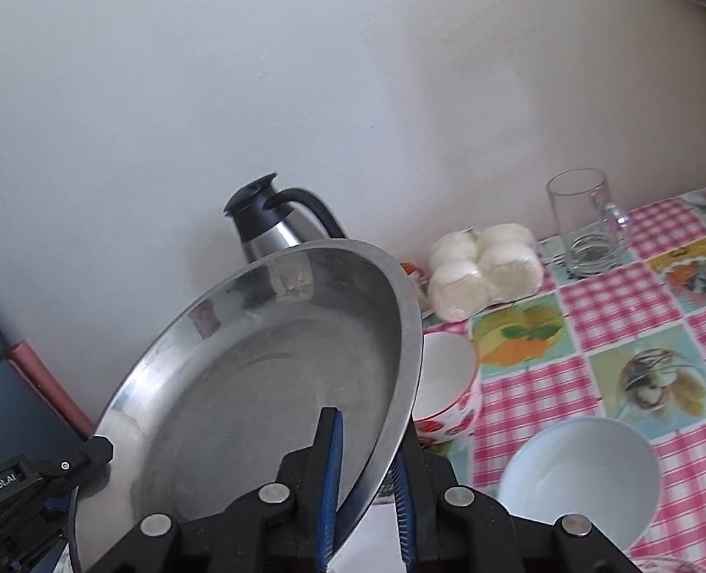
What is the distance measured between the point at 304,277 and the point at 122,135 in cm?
67.4

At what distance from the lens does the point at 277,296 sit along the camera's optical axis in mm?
240

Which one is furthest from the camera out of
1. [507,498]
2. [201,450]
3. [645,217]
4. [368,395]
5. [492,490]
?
[645,217]

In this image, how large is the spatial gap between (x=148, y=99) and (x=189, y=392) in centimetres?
61.9

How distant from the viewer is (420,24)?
459 mm

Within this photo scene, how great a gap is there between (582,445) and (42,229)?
4.058 ft

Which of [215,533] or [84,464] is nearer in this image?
[215,533]

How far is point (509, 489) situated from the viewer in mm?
226

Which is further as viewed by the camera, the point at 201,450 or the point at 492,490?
the point at 492,490

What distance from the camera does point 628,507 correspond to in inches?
6.90

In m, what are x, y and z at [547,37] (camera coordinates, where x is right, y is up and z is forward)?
(0.275, 0.368, 0.421)

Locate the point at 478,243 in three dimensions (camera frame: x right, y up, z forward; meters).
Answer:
(0.168, 0.059, 0.501)

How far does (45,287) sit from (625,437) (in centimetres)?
139.5

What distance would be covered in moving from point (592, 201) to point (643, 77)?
0.937 feet

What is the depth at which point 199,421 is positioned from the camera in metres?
0.209

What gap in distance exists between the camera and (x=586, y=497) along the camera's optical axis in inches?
8.12

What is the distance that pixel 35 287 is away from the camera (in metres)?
0.965

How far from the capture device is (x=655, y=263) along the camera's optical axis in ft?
1.224

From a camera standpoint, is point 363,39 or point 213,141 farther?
point 213,141

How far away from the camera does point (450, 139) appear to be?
54.4 centimetres

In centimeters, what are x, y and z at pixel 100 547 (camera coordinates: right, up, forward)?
(-13.7, -13.5, 13.8)

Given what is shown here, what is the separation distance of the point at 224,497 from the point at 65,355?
4.608 feet

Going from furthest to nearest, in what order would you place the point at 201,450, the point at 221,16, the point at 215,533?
1. the point at 221,16
2. the point at 201,450
3. the point at 215,533
